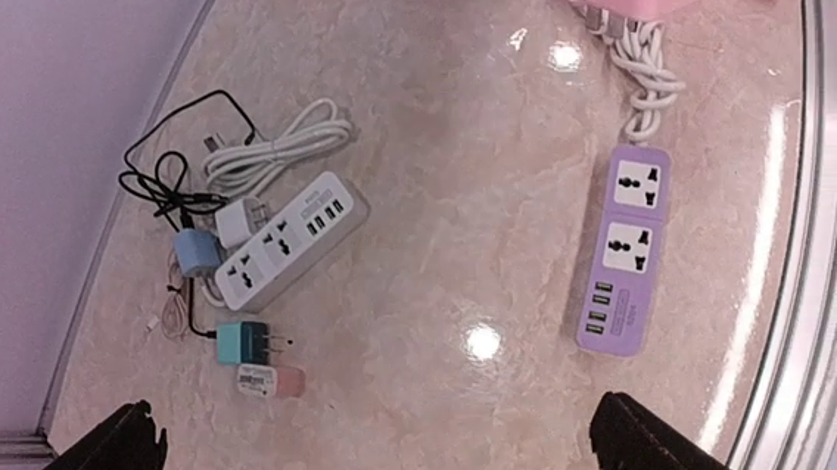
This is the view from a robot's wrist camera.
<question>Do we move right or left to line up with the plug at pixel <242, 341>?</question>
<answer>left</answer>
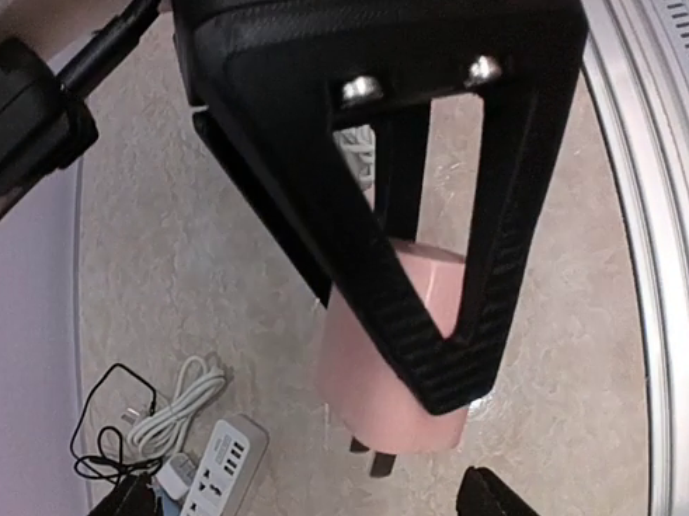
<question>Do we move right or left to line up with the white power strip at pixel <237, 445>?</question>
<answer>left</answer>
